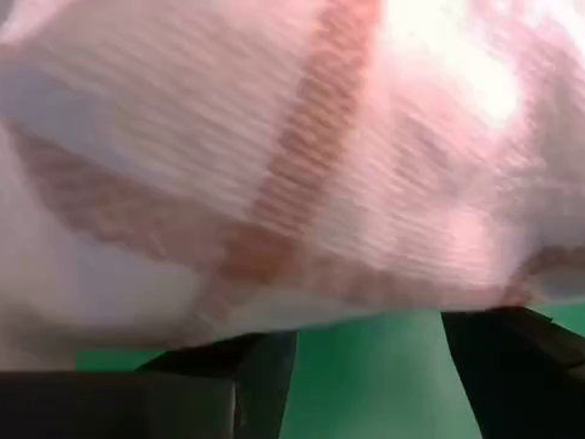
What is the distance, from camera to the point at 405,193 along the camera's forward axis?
61 millimetres

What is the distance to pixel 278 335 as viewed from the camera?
8.0cm

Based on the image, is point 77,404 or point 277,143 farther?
point 277,143

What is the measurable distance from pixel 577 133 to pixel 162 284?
0.072m

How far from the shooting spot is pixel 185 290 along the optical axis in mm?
67

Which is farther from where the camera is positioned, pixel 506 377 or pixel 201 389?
pixel 506 377

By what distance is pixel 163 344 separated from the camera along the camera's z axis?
7.3 cm

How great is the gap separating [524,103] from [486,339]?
45 mm

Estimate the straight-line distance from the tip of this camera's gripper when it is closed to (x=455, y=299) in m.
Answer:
0.042

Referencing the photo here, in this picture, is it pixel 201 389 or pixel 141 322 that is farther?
pixel 141 322

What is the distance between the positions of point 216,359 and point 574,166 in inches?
2.58

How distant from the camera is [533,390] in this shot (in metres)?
0.060

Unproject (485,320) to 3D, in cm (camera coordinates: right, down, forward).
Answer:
(3.9, 2.0, 7.5)

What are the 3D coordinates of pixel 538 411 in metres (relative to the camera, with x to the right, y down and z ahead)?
(0.040, 0.031, 0.059)

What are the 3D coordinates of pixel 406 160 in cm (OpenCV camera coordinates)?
(1.8, -0.9, 6.0)

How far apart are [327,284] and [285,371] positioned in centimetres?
3.4

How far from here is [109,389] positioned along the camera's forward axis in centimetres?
3.6

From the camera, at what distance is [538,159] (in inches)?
2.41

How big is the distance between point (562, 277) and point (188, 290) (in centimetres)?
6.6

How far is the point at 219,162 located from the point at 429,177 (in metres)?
0.032

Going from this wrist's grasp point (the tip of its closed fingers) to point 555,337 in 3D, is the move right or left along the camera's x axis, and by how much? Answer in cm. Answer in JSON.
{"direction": "right", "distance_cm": 2.4}

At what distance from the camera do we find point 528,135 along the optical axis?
0.061m

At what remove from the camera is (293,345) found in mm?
93

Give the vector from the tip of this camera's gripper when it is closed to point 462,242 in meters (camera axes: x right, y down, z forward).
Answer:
(0.007, -0.015, -0.044)
